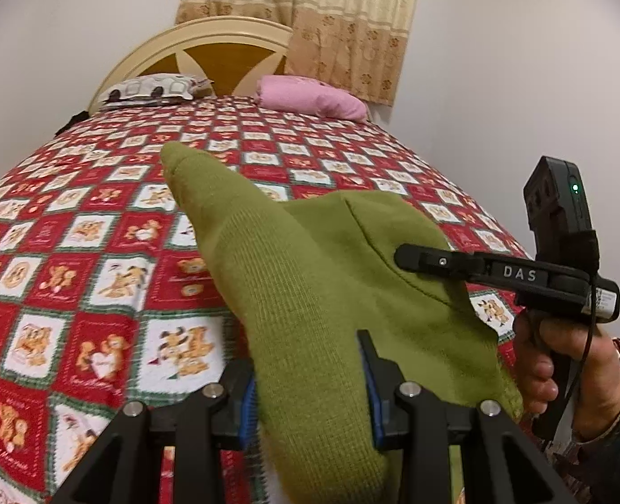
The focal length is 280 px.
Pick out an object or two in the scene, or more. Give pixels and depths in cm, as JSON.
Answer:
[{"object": "pink pillow", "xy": [314, 97], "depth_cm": 115.5}, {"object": "small green knitted garment", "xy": [301, 277], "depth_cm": 11.2}, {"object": "cream headboard", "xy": [211, 48], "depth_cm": 124.5}, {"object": "patterned pillow", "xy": [153, 91], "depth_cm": 105.1}]

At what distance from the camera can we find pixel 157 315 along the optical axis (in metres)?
0.22

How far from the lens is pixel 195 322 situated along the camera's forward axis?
228mm

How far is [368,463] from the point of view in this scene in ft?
0.21

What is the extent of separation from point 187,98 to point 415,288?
4.517ft

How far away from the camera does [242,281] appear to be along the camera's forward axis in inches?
4.51

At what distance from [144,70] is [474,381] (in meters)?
1.99

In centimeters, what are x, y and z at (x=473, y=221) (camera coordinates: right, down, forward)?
(38.7, -7.9, 56.6)

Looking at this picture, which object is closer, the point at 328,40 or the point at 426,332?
the point at 426,332

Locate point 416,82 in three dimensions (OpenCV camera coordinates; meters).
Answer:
(0.777, -1.265, 1.630)

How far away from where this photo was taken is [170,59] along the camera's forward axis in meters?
1.21

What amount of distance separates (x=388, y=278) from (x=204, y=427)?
0.15 meters

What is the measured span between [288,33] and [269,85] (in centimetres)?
54.2

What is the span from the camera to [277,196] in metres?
0.45

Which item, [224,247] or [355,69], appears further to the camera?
[355,69]

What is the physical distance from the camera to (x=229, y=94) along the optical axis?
1461 millimetres

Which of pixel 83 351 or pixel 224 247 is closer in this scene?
pixel 224 247

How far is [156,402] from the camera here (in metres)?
0.16
